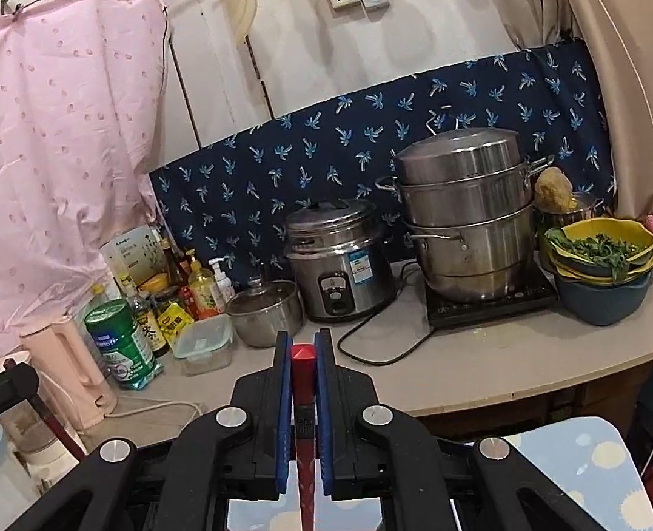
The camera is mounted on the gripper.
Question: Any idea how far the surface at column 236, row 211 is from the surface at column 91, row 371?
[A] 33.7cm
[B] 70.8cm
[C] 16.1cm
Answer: B

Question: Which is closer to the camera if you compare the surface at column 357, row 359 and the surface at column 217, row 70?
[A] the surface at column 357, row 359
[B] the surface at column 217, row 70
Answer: A

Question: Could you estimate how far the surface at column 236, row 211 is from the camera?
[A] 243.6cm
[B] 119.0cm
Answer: B

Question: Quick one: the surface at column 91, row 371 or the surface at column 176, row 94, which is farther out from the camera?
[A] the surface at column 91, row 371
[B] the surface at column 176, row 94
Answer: B

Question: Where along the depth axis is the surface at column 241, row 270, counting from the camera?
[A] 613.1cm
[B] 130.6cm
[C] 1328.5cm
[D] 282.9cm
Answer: B

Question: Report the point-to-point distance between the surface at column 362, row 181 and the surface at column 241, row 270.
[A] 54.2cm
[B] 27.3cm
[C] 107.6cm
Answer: A

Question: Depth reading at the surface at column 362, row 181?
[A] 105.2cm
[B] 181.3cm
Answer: A

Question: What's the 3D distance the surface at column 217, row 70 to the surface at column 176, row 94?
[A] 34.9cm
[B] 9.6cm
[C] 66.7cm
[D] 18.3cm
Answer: D

